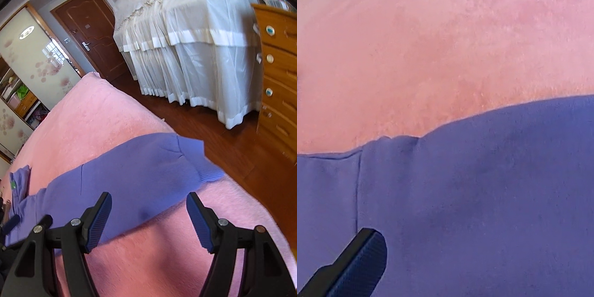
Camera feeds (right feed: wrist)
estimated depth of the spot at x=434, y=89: 26.5 cm
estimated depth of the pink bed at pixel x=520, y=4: 28.8 cm
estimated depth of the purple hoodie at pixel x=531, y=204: 16.4 cm
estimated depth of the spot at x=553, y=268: 14.0 cm
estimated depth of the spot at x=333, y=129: 30.5 cm
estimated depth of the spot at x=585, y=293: 12.7 cm
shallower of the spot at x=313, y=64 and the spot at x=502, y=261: The spot at x=502, y=261
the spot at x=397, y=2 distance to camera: 44.6 cm
